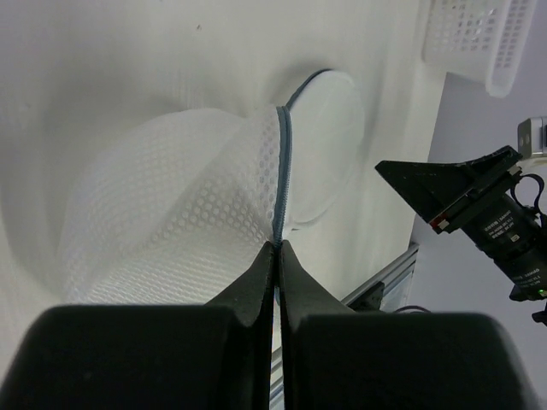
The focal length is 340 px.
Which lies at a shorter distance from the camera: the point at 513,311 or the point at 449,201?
Between the point at 513,311 and the point at 449,201, the one closer to the camera is the point at 449,201.
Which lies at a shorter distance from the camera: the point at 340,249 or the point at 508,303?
Between the point at 340,249 and the point at 508,303, the one closer to the camera is the point at 340,249.
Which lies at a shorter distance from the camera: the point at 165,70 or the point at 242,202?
Between the point at 165,70 and the point at 242,202, the one closer to the camera is the point at 242,202.
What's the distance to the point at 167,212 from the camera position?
The depth of the point at 167,212 is 16.0 centimeters.
